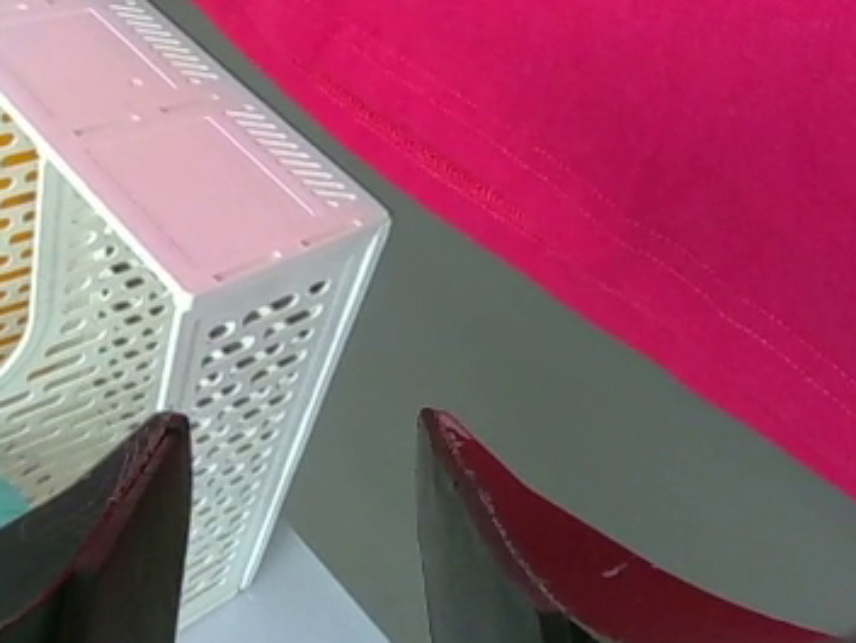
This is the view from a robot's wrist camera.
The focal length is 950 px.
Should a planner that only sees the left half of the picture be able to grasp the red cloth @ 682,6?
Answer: no
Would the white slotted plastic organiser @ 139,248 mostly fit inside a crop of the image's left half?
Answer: yes
